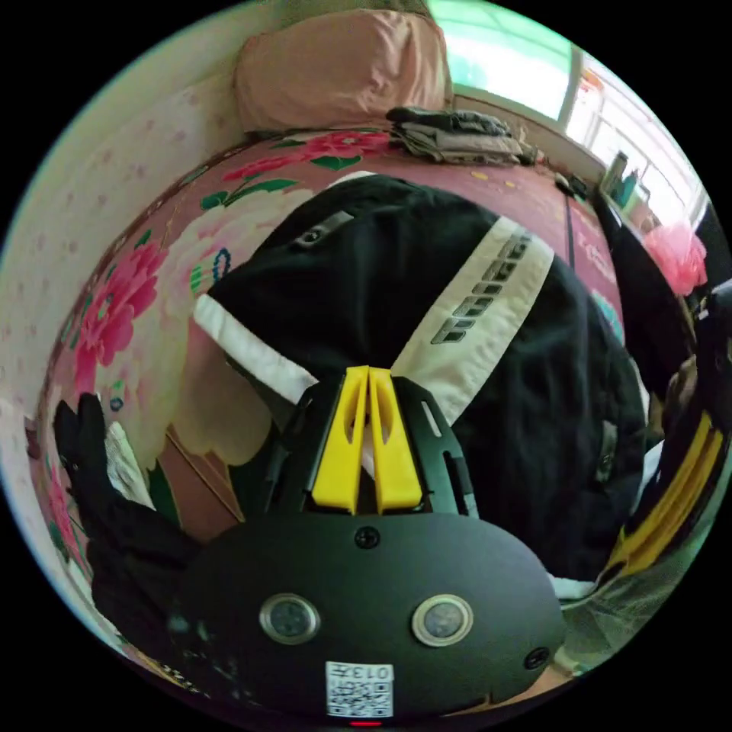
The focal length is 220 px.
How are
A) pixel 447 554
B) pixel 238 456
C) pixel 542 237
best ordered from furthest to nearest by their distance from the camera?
pixel 542 237 > pixel 238 456 > pixel 447 554

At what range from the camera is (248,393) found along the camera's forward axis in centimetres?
21.4

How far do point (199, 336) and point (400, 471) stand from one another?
31.5 centimetres

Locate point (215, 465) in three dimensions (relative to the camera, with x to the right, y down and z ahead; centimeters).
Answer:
(-16.8, 10.2, 18.8)

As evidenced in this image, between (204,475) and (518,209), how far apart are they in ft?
2.390

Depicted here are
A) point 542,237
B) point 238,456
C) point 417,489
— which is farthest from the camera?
point 542,237

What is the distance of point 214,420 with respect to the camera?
205mm

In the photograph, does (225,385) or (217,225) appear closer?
(225,385)

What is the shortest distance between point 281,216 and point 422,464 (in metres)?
0.452

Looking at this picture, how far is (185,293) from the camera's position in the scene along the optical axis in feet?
0.909

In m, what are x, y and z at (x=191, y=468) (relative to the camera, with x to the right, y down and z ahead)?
(-0.209, 0.113, 0.186)

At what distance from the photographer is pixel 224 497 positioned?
177 mm

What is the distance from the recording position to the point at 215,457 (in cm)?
19.1

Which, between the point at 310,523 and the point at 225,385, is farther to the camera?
the point at 225,385

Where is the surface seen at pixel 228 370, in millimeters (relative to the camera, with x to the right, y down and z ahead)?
(-167, -2, 225)

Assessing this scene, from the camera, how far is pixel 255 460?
19.0 cm

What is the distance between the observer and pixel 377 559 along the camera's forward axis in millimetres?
41

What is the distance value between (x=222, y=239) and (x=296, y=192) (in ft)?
0.626

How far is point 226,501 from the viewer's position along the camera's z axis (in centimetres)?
17.5

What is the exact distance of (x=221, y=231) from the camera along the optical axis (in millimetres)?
330

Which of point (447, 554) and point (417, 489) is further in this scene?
point (417, 489)

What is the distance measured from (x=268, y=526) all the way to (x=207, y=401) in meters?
0.233

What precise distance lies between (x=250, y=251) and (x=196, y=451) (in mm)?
311
